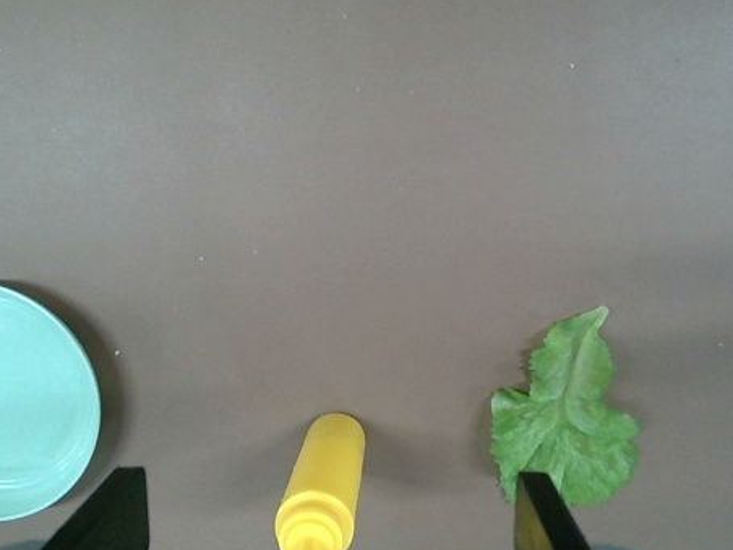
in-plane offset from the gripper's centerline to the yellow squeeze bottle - Left 2 cm and down 12 cm
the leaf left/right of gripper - Right
